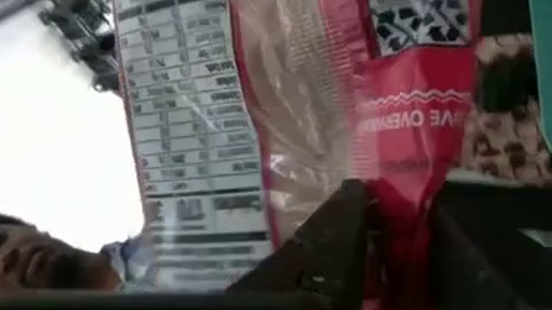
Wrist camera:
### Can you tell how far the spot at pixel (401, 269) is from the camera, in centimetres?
Around 9.7 centimetres.

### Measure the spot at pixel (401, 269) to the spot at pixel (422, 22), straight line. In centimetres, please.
Around 5.5 centimetres.

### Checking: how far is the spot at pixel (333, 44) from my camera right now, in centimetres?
Around 12.3 centimetres.

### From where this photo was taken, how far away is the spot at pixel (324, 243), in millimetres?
Around 72 millimetres.

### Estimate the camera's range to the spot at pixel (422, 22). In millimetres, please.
Around 104 millimetres.

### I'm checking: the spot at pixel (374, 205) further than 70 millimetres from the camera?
Yes.

